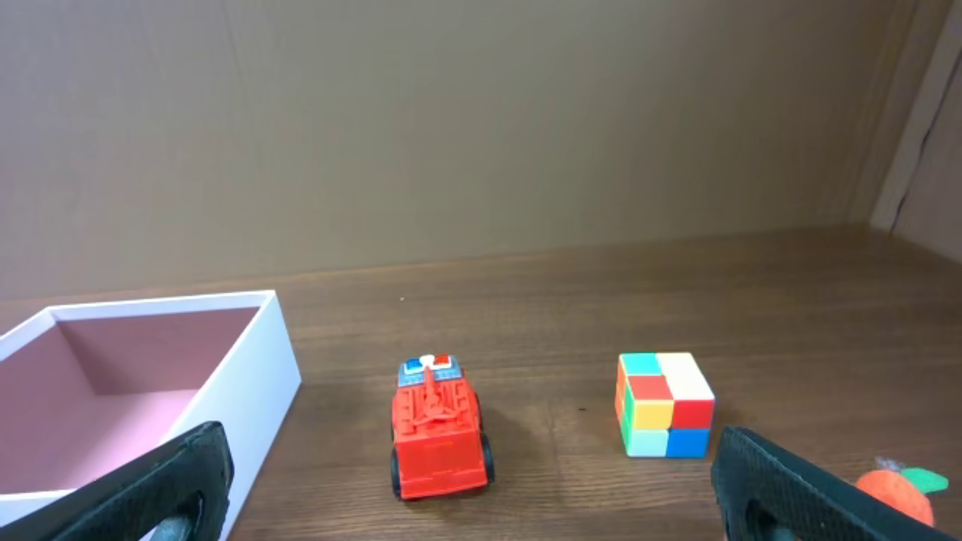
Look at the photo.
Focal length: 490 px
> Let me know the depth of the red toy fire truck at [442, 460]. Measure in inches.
about 10.7 inches
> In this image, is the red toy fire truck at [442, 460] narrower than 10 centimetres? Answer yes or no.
yes
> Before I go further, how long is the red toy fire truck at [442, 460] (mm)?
about 83 millimetres
